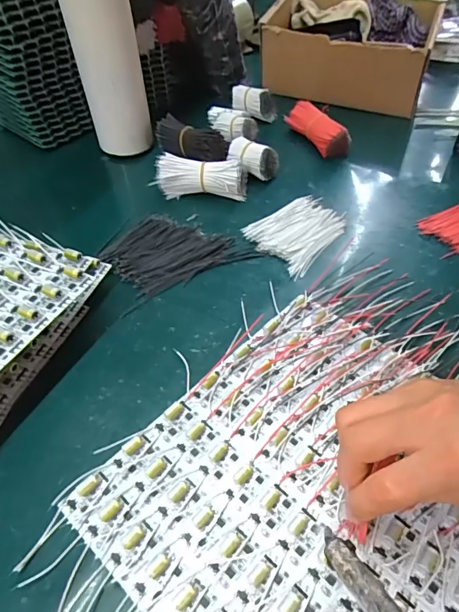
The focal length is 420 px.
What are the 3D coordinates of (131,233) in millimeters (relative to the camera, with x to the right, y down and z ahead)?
(-92, -69, 423)

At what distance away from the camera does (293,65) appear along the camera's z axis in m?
0.553

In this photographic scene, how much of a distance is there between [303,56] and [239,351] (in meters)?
0.411

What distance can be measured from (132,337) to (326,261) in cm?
18.8

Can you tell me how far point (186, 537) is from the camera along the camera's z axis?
0.246m

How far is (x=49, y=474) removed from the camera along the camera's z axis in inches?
10.76

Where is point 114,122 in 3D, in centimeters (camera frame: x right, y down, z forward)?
(-12.3, -19.8, 48.6)

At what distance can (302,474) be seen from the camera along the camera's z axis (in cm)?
26.5

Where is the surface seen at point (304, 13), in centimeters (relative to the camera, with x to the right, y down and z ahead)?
(11.0, -41.3, 62.5)

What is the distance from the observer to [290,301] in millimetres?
361

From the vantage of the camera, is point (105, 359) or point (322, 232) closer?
point (105, 359)

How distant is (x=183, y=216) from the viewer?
452mm

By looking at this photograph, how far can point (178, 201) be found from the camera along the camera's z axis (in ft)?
1.553

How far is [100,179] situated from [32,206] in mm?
92

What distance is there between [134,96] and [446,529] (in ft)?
1.597

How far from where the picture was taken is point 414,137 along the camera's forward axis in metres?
0.526

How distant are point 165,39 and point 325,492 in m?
0.519

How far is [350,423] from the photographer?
229 millimetres

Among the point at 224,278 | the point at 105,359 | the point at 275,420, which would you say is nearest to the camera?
the point at 275,420

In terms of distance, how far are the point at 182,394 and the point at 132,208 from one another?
281mm

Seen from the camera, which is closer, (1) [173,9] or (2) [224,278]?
(2) [224,278]

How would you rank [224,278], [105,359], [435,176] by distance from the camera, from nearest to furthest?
[105,359]
[224,278]
[435,176]

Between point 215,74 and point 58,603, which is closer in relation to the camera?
point 58,603
